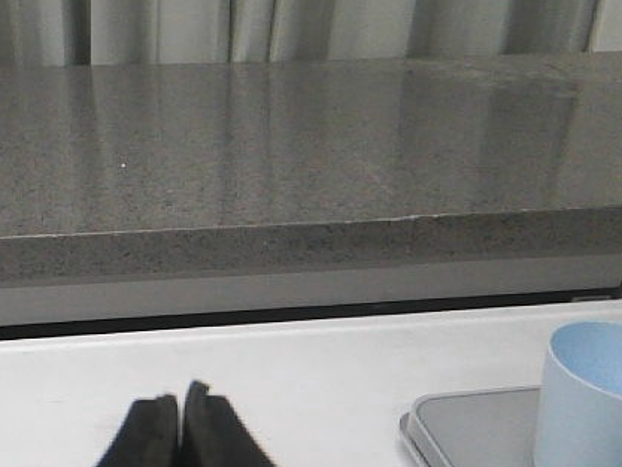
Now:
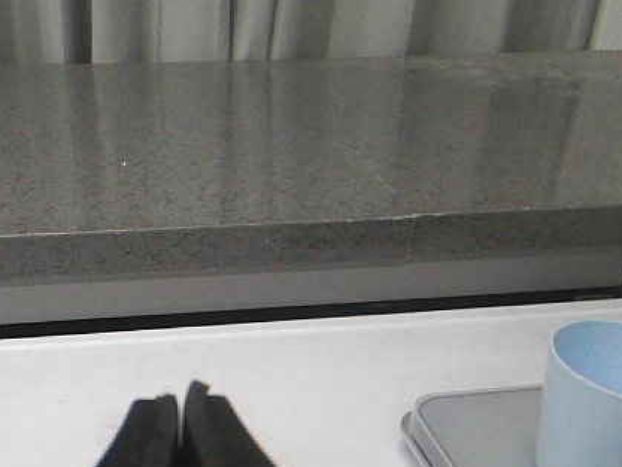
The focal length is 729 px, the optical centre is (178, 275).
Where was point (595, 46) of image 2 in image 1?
[594, 48]
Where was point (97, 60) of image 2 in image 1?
[96, 62]
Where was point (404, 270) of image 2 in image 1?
[403, 272]
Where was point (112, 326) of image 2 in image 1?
[111, 327]
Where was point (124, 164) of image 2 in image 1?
[123, 166]
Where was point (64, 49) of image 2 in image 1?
[64, 51]
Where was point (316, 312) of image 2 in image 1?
[315, 313]
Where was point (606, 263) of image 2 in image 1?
[604, 264]
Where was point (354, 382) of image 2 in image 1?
[352, 383]
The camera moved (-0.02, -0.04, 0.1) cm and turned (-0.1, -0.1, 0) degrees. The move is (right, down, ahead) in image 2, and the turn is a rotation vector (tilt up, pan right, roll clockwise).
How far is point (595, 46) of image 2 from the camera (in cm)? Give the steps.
Same point in image 1: (594, 48)
Lens distortion: small
Without the rotation = (594, 48) rotated by (0.1, 0.1, 0) degrees = (596, 46)
Disparity in x = 596 - 595 = 1 px, too small to triangulate
Depth ≈ 120.5 cm
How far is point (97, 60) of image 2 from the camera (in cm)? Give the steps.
Same point in image 1: (96, 62)
Lens distortion: small
Without the rotation = (96, 62) rotated by (0.1, 0.1, 0) degrees = (97, 61)
Disparity in y = 61 - 60 = 1 px, too small to triangulate
Depth ≈ 113.4 cm
